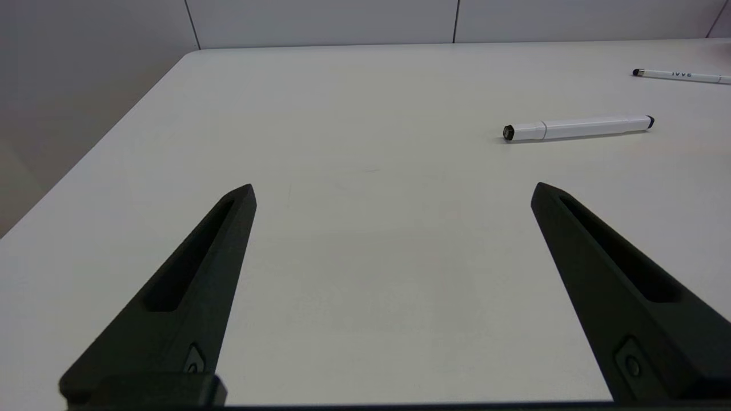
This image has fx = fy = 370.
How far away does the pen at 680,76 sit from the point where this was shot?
46.1 cm
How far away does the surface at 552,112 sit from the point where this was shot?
40.3 cm
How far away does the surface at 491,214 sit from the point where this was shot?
28.2 cm
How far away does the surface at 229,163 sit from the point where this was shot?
33.7 cm
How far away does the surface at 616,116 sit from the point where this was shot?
36.6 cm
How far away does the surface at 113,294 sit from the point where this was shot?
22.8 cm
